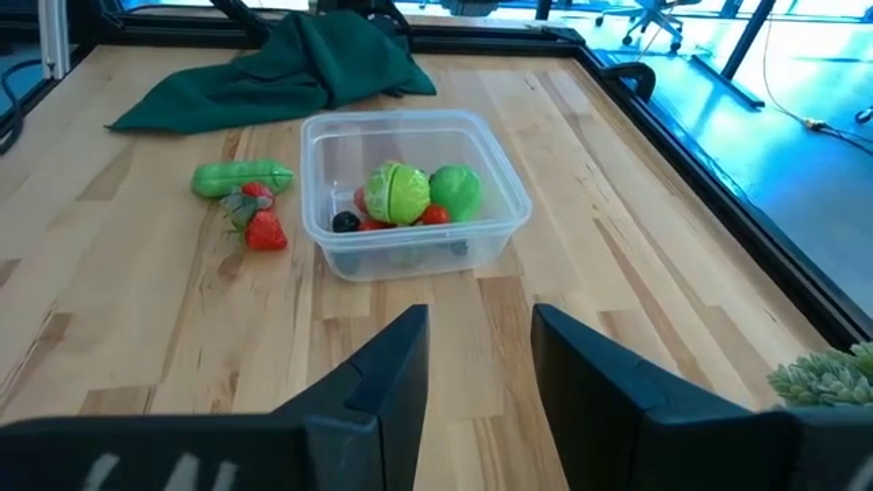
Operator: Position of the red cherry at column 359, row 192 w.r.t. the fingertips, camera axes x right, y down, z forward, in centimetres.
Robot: (-8.9, -6.8, 29.5)
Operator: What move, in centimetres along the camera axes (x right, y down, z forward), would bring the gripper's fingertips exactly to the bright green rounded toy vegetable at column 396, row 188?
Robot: (-5.0, -6.6, 25.1)
